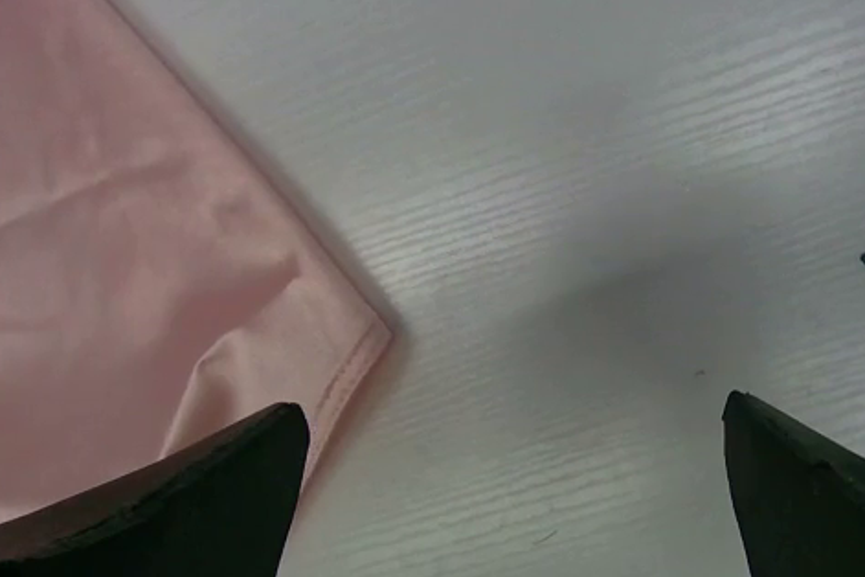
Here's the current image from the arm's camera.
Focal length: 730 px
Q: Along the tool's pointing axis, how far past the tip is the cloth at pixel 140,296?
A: Something like 3.1in.
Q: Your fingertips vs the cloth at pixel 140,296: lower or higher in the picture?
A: The fingertips are lower in the picture.
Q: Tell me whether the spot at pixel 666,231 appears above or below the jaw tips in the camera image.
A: In the camera image, the spot at pixel 666,231 is above the jaw tips.
